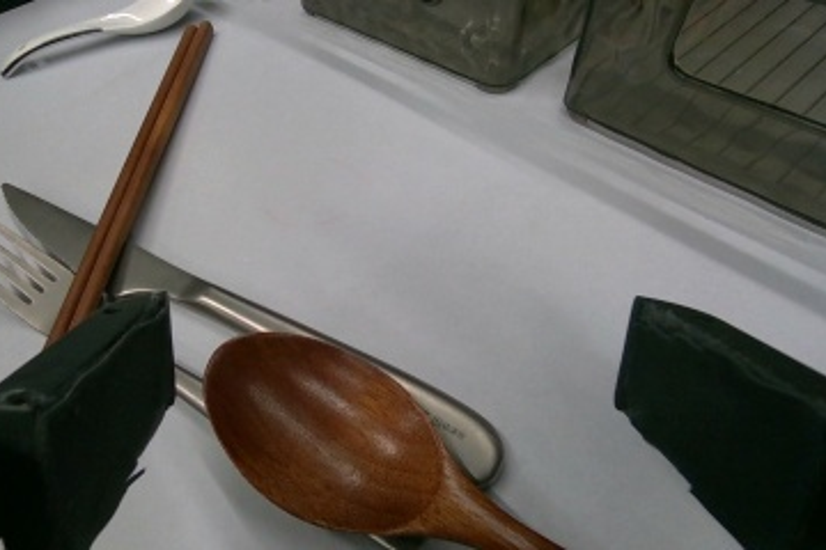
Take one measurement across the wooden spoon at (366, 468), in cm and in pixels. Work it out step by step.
True size ≈ 3.5 cm
Edge pixels: (315, 520), (422, 414)
Size in pixels = √((422 − 315)² + (520 − 414)²) = 151 px
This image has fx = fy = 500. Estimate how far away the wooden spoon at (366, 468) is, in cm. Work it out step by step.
Distance from the camera = focal length × true size / size in pixels = 500 × 3.5 / 151 = 11.6 cm
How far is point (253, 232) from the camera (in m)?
0.192
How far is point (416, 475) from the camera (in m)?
0.115
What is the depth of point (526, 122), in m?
0.207
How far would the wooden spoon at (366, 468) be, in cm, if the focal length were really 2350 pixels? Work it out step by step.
Distance from the camera = focal length × true size / size in pixels = 2350 × 3.5 / 151 = 54.5 cm
